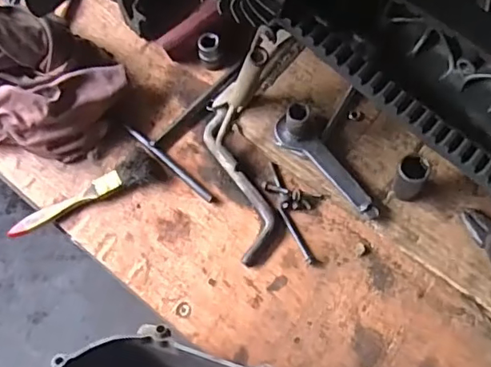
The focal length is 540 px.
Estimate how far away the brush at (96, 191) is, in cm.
57.3
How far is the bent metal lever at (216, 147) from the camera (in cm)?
59.4
